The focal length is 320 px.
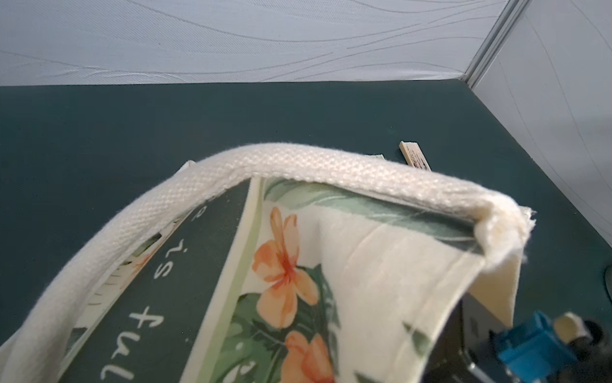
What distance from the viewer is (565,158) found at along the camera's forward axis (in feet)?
1.965

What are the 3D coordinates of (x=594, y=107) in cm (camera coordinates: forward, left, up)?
(54.5, -54.0, 14.8)

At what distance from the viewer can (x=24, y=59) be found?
441 millimetres

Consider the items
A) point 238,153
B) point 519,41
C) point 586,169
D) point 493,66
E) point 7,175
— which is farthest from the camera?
point 493,66

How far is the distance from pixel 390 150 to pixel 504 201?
0.472 metres

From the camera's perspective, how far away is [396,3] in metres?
0.557

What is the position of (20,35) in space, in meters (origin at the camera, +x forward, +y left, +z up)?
(0.424, 0.314, 0.160)

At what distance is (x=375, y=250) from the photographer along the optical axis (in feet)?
0.284

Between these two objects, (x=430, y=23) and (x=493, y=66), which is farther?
(x=493, y=66)

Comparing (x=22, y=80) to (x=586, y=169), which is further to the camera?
(x=586, y=169)

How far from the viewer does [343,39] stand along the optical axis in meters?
0.573

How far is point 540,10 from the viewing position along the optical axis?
61.6 centimetres

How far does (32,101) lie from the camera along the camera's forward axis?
0.445 metres

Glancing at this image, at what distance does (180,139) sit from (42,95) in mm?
164

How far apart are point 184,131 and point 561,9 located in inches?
27.75

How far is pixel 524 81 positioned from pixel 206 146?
2.160 feet

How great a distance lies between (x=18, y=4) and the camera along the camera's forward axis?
40.3 cm

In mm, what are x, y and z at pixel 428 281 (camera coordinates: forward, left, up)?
(74, -30, -21)

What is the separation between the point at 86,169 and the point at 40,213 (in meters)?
0.062

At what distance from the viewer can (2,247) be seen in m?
0.331

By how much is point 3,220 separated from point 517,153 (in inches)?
30.69

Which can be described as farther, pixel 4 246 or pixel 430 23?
pixel 430 23

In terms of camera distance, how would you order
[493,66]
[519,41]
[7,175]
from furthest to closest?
[493,66] > [519,41] > [7,175]
